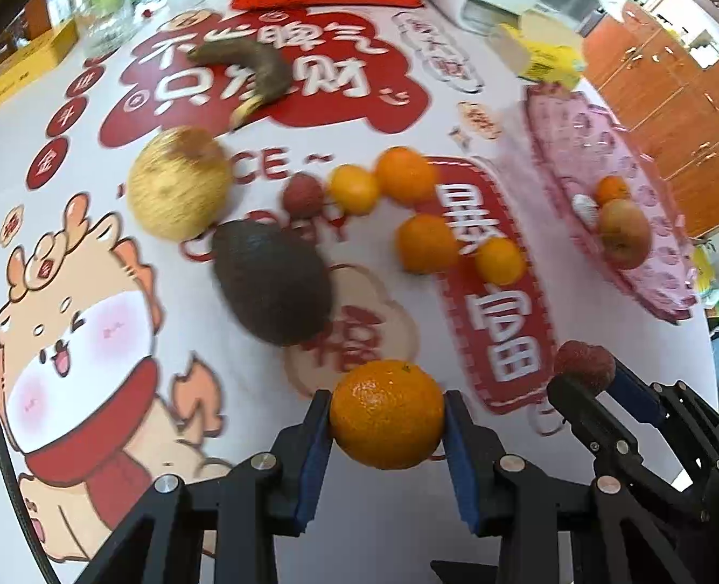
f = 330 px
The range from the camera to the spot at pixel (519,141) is 0.304 m.
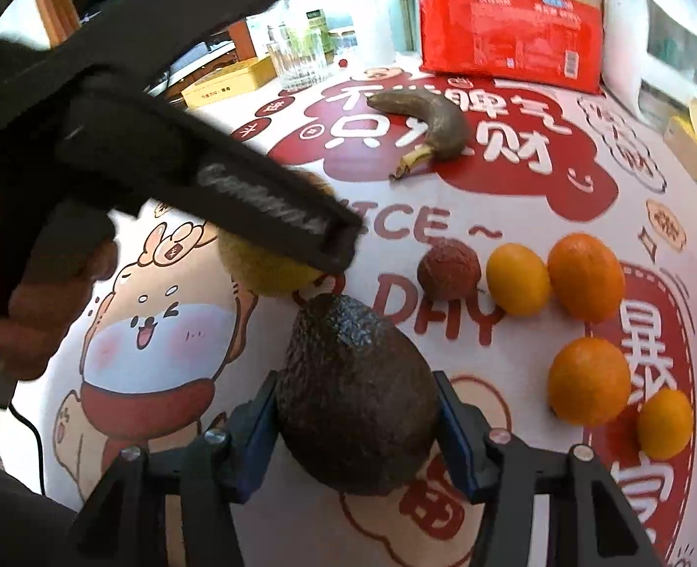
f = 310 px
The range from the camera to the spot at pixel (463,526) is 0.087 m.
